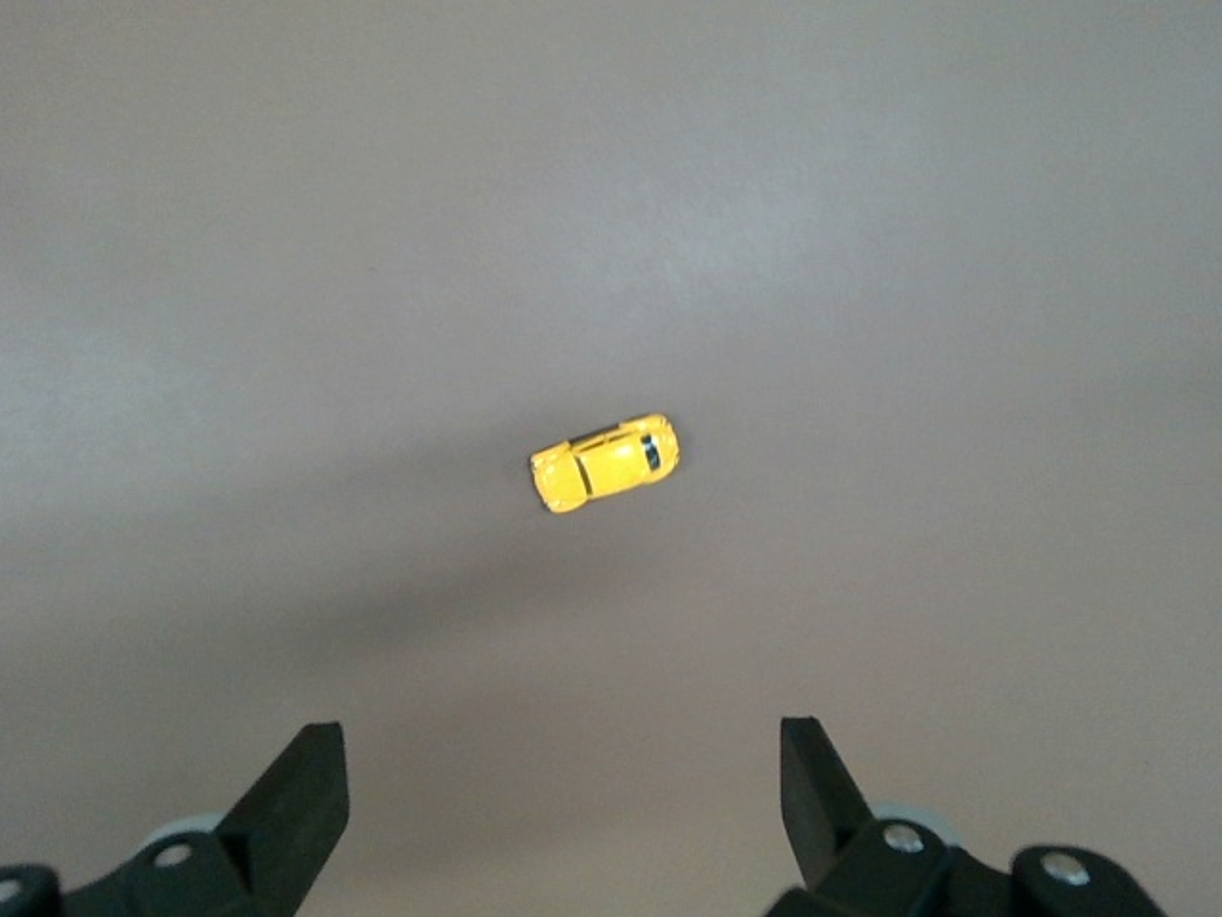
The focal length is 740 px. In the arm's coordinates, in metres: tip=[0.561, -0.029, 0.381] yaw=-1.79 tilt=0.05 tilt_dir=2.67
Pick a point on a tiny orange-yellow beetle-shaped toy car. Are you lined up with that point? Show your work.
Tiny orange-yellow beetle-shaped toy car: at (604, 465)
Spot straight below the gripper: (601, 459)
Offset right in the image ≈ 0.001 m
Offset up in the image ≈ -0.005 m
Image right, in the arm's axes = (cos(yaw), sin(yaw)) = (cos(-1.79), sin(-1.79)) = (-0.217, -0.976)
Image up, in the arm's axes = (-sin(yaw), cos(yaw)) = (0.976, -0.217)
Move = offset right × image right + offset up × image up = 0.001 × (-0.217, -0.976) + (-0.005) × (0.976, -0.217) = (-0.005, 0.000) m
Target = tip + move = (0.561, -0.029) + (-0.005, 0.000) = (0.556, -0.029) m
Distance to move = √((-0.005)² + 0.000²) = 0.005 m
Lined up (within 0.02 m)? 0.005 < 0.02, so yes
